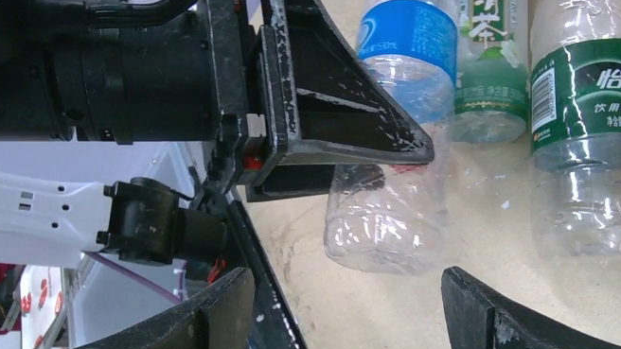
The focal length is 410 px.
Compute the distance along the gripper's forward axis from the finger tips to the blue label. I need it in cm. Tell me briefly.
Around 13.9 centimeters to go.

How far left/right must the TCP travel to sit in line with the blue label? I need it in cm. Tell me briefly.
From here, 3.3 centimeters to the right.

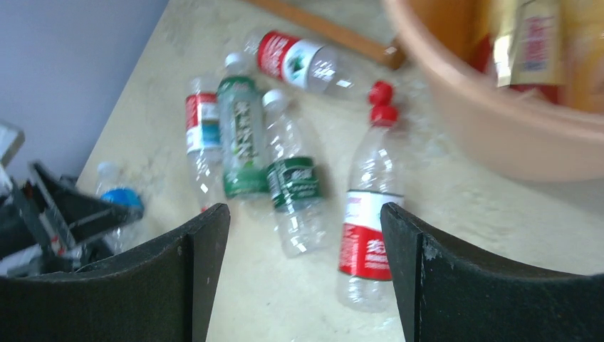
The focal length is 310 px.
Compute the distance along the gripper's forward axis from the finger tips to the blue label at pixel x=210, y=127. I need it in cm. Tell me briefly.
Around 25.6 centimeters to go.

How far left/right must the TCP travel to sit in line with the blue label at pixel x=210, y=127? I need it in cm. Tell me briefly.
From here, 14.1 centimeters to the left.

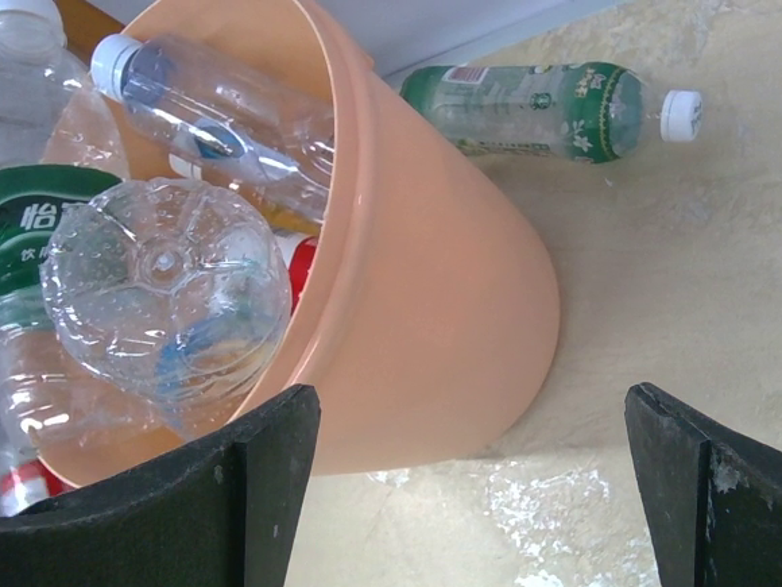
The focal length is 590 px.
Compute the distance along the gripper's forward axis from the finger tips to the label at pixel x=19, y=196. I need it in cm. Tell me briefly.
Around 11.5 centimeters to go.

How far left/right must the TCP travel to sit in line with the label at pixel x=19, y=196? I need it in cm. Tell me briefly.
From here, 19.2 centimeters to the left.

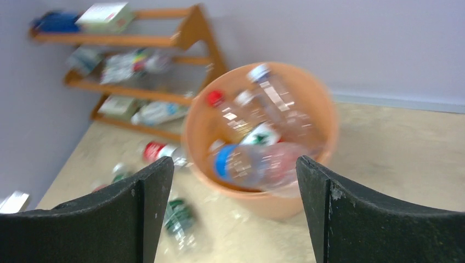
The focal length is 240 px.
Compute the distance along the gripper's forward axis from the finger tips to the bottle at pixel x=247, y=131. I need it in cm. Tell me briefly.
Around 17.6 centimeters to go.

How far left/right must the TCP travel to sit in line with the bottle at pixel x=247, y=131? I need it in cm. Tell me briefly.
From here, 2.0 centimeters to the right.

